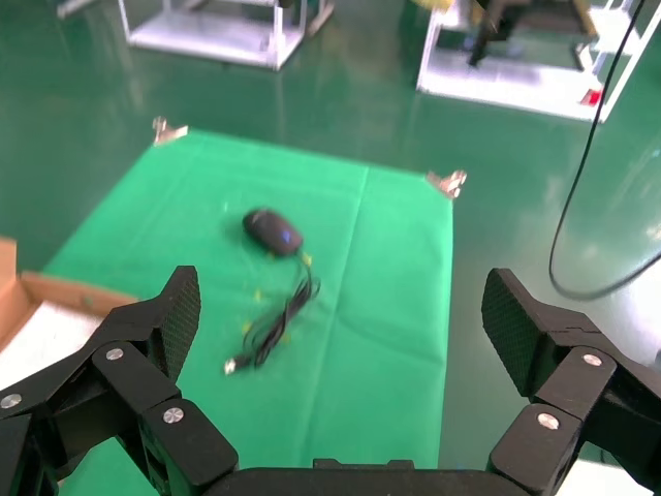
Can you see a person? no
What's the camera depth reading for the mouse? Its depth is about 66.1 centimetres.
